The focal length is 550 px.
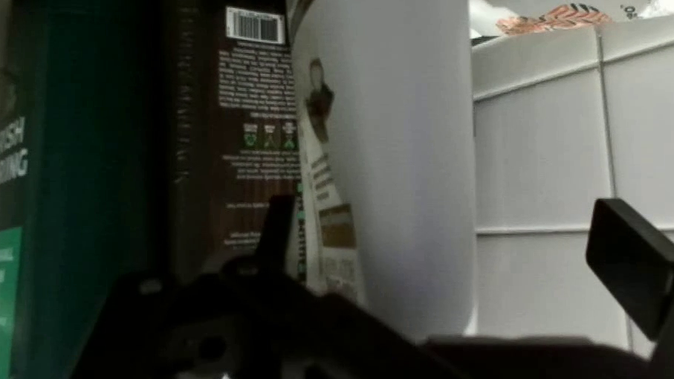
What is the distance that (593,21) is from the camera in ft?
0.662

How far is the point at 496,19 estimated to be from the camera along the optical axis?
21.9 cm

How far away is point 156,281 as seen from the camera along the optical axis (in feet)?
0.360

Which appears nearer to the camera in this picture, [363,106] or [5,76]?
[363,106]

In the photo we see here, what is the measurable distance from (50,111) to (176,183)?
1.87 inches

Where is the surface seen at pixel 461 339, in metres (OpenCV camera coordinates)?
(0.023, 0.028, 0.102)

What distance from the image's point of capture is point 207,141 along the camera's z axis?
0.206 meters

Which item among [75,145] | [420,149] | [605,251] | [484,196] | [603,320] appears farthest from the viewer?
[484,196]

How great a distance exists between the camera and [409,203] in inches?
5.08

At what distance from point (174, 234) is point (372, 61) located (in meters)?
0.104

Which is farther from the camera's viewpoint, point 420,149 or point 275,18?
point 275,18

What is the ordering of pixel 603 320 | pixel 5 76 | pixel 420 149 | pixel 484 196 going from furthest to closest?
1. pixel 484 196
2. pixel 603 320
3. pixel 5 76
4. pixel 420 149

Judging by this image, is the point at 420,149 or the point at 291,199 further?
the point at 291,199

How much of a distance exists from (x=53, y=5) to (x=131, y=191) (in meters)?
0.067

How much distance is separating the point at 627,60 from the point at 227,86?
165 mm

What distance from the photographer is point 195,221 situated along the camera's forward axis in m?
0.201

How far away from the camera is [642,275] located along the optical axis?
0.134 meters

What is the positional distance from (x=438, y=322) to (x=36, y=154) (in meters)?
0.133

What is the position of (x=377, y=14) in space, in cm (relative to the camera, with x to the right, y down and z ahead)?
(1.0, -4.4, 13.6)

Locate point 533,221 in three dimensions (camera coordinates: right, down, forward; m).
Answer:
(0.093, 0.015, 0.258)

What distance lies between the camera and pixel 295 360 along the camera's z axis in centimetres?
9.5

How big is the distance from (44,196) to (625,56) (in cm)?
22.5

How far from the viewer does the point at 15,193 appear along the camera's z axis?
177 millimetres
